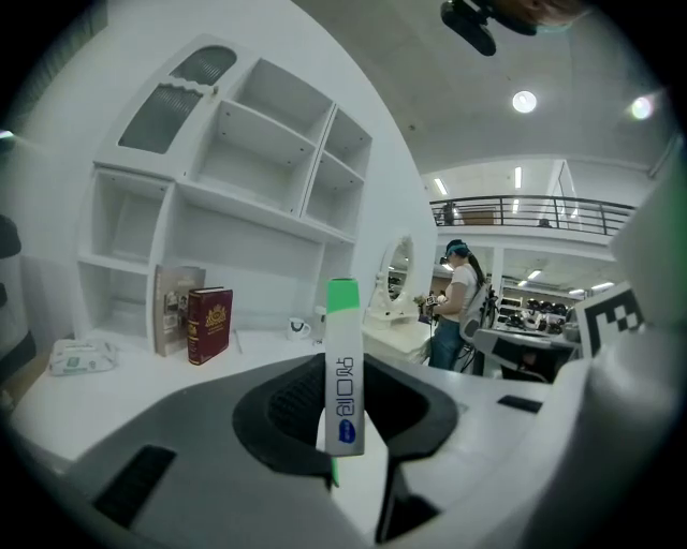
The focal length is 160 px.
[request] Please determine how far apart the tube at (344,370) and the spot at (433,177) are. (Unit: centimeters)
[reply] The distance is about 661.2 cm.
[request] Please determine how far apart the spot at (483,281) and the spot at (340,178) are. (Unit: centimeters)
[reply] The distance is about 123.2 cm.
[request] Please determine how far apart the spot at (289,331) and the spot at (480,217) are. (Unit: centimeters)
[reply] The distance is about 526.4 cm.
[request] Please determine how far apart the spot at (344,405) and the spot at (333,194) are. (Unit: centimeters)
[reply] The distance is about 100.9 cm.
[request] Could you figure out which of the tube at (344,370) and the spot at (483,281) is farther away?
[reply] The spot at (483,281), I'd say.
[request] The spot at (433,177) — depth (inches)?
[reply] Estimated at 187.1 in.
